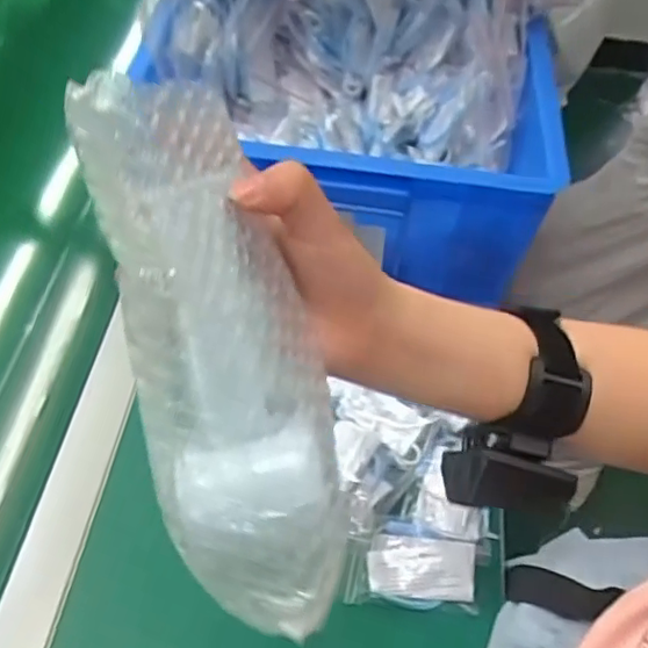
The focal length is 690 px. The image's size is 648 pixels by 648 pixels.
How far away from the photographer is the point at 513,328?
338mm

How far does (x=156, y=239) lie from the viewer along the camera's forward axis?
0.207 meters

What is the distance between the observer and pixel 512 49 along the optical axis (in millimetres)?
568

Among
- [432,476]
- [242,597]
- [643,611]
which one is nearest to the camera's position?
[242,597]

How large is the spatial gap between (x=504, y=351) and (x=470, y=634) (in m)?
0.242

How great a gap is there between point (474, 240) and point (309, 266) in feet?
1.146

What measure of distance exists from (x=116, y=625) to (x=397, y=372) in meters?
0.294

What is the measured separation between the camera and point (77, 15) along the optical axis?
3.621 ft

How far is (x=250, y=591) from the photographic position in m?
0.260

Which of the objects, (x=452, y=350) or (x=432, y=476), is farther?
(x=432, y=476)

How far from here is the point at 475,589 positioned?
18.99 inches

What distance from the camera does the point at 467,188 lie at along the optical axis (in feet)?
1.671

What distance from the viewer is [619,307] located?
104.9cm

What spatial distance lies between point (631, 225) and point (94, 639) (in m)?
0.829

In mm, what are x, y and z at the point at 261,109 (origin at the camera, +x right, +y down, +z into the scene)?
(-56, -192, 617)

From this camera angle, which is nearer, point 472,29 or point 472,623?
point 472,623

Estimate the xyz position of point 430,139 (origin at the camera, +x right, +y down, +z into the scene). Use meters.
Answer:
(0.096, -0.167, 0.625)

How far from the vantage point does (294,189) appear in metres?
0.255

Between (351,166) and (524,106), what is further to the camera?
(524,106)

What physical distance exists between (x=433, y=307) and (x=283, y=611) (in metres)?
0.149

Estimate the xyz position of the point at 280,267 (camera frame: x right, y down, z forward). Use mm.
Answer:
(-17, -22, 273)

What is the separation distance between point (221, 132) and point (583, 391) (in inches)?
8.36

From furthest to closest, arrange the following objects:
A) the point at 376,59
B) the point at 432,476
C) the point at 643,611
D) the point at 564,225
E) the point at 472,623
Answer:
the point at 564,225 → the point at 376,59 → the point at 432,476 → the point at 472,623 → the point at 643,611
